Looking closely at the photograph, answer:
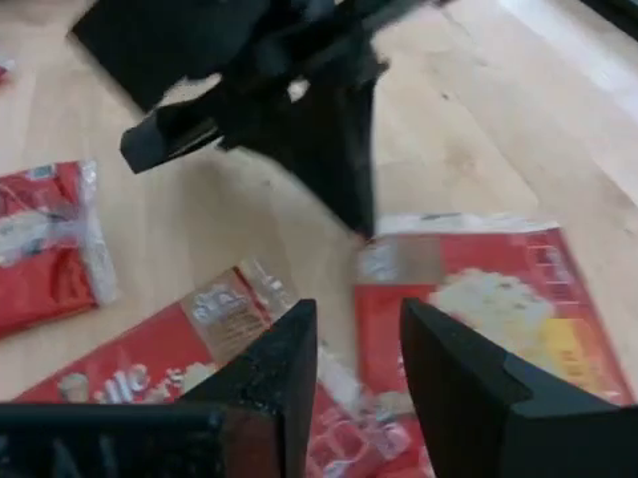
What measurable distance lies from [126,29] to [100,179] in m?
0.14

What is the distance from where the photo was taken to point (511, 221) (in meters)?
0.22

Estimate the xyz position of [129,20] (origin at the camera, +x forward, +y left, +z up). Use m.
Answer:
(0.122, 0.054, 0.062)

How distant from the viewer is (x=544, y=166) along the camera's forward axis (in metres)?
0.25

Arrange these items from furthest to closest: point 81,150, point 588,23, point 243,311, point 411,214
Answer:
point 588,23 > point 81,150 > point 411,214 > point 243,311

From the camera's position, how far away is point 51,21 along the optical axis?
35.4 cm

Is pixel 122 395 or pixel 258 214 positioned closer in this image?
pixel 122 395

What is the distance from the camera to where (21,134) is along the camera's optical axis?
0.27m

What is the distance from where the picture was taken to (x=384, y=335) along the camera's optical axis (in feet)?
0.59

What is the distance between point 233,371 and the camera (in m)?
0.07

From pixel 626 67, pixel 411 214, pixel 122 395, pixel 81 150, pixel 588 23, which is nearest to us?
pixel 122 395

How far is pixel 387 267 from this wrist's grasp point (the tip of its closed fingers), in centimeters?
9.4

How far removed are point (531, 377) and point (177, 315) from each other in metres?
0.15

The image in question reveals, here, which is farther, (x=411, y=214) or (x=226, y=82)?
(x=411, y=214)

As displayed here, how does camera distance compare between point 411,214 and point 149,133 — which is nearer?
point 149,133

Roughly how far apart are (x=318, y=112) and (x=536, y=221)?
129 millimetres

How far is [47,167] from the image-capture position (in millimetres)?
241

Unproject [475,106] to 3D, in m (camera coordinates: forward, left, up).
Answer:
(0.279, -0.101, 0.085)

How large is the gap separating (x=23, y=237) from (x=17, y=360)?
6.2cm

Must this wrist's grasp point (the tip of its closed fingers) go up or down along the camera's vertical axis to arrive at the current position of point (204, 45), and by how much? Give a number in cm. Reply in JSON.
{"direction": "up", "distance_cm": 7.5}

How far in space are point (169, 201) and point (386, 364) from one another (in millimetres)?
143

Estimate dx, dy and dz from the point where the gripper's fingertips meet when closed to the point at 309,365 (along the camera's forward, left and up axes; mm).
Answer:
(-26, 11, -5)

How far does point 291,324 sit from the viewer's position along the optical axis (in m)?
0.09

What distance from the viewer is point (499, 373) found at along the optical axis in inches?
2.61

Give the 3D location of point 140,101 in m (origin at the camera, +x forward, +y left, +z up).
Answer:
(0.136, 0.057, 0.044)

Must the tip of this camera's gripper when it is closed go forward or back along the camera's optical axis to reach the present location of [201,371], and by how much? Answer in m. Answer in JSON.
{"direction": "forward", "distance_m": 0.055}
